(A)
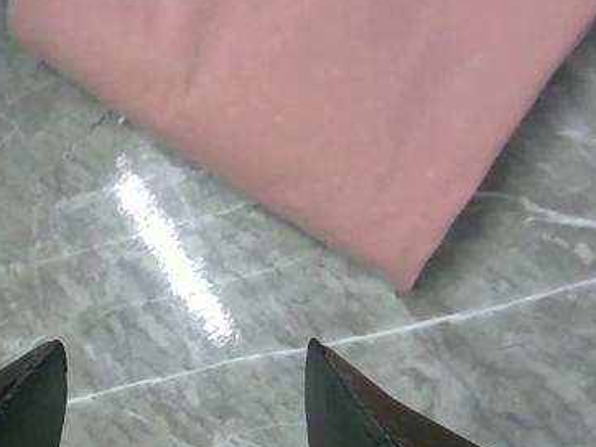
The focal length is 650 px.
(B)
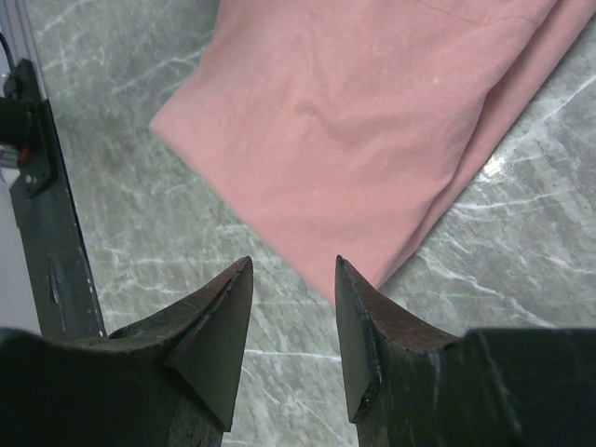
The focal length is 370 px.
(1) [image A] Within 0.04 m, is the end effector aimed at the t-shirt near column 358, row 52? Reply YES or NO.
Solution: NO
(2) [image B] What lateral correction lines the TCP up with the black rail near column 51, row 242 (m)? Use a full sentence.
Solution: The left-right offset of the black rail near column 51, row 242 with respect to the end effector is 0.318 m to the left.
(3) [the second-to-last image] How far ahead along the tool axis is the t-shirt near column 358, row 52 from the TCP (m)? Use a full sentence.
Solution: Along the tool axis, the t-shirt near column 358, row 52 sits beyond the tool tip by 0.178 m.
